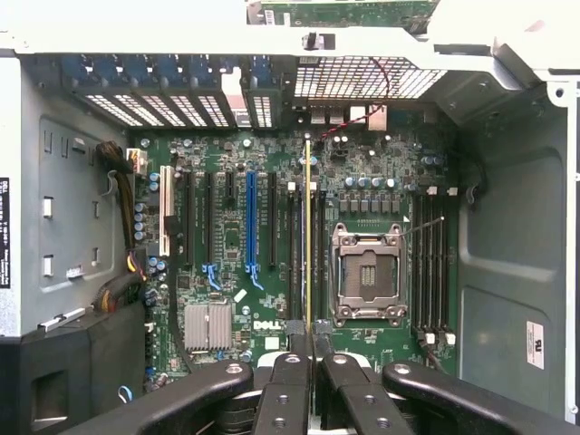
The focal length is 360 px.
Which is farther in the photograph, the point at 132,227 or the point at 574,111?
the point at 132,227

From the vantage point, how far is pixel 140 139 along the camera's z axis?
1.148 feet

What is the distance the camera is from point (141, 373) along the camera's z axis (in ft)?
1.05

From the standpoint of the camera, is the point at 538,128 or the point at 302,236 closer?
the point at 538,128

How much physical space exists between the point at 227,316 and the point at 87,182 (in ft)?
0.56

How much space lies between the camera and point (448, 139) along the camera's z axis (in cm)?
35.8

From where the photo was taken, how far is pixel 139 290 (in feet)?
1.06

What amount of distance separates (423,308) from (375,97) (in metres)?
0.21

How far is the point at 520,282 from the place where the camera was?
0.881 feet

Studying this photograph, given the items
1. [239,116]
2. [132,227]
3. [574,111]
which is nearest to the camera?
[574,111]

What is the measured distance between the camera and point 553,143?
0.756ft

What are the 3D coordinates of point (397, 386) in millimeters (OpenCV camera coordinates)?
(30, 45, 97)

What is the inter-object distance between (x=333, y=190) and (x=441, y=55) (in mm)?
160

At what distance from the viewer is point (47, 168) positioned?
0.753 feet

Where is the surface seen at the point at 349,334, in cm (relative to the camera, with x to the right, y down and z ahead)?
(6.0, 11.2, 35.5)

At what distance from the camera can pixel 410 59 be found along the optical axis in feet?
0.70

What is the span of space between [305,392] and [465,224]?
0.32 metres

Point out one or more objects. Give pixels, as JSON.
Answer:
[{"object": "ram", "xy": [308, 227]}]
